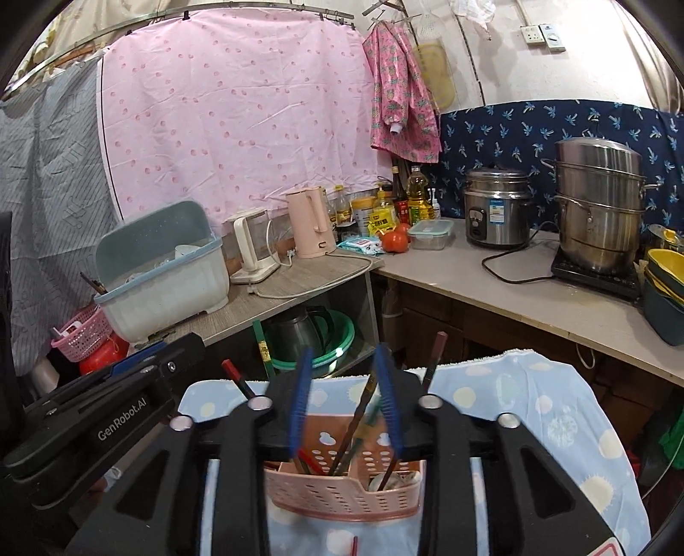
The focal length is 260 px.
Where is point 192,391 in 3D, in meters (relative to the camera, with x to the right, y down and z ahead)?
(-0.320, 0.218, 0.463)

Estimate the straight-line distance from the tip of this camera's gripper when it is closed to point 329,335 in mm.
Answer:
811

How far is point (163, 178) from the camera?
0.687m

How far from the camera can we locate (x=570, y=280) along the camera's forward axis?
50.4 cm

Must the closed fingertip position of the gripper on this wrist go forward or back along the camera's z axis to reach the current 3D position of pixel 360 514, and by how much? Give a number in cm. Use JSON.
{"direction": "forward", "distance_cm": 8.5}

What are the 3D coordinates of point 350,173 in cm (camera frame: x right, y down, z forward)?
(3.1, -52.3, 114.2)

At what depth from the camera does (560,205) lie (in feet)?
1.584

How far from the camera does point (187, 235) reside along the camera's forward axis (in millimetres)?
731

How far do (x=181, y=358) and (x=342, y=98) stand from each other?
1.261 meters

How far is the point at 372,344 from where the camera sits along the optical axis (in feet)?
3.226

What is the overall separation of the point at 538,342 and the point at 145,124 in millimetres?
1313

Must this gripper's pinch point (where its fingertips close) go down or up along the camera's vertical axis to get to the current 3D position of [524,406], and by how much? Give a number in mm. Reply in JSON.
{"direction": "down", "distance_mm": 135}

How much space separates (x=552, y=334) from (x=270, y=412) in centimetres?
60.8

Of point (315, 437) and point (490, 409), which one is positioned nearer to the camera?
point (315, 437)

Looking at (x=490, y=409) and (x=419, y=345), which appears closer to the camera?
(x=490, y=409)

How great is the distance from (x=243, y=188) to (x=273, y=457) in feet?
3.164

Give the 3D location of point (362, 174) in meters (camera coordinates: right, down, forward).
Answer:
(0.088, -0.534, 1.174)

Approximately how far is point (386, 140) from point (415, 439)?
1.183 meters

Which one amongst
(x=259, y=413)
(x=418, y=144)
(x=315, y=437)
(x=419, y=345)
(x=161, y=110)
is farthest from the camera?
(x=418, y=144)

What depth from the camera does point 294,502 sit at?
22.2cm

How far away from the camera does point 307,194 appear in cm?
84.2

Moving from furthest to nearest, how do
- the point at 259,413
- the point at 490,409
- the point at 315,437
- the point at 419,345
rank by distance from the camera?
the point at 419,345 → the point at 490,409 → the point at 315,437 → the point at 259,413

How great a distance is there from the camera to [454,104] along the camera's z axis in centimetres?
96.2

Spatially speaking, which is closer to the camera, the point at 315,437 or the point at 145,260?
the point at 315,437

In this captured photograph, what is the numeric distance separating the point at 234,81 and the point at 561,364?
123.5 cm

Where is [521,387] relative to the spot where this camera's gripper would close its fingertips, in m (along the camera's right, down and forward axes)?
(0.269, 0.115, 0.187)

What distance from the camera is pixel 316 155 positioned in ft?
3.299
